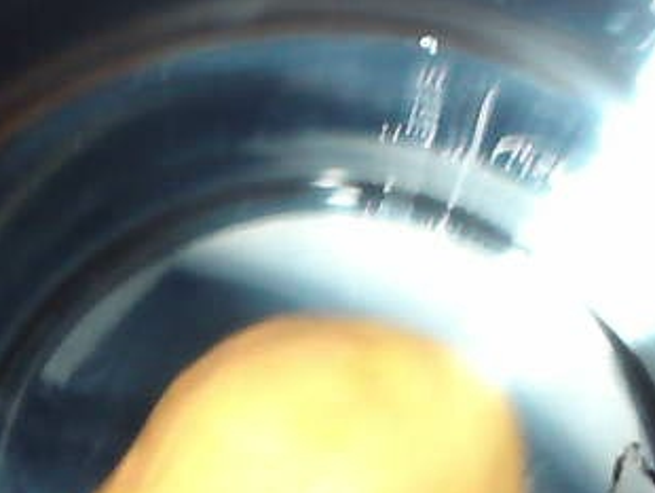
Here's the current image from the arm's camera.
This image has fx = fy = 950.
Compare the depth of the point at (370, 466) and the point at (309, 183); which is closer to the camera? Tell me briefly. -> The point at (370, 466) is closer.
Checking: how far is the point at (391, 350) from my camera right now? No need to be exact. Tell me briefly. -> It's about 116 millimeters away.
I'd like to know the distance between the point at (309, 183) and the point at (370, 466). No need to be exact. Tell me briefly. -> Straight line: 85 millimeters.
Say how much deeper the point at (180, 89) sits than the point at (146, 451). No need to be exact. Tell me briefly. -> Roughly 50 millimeters.
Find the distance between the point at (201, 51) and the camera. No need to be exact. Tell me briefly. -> 158 millimeters, roughly.
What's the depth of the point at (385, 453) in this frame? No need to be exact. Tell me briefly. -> I'd say 106 millimeters.
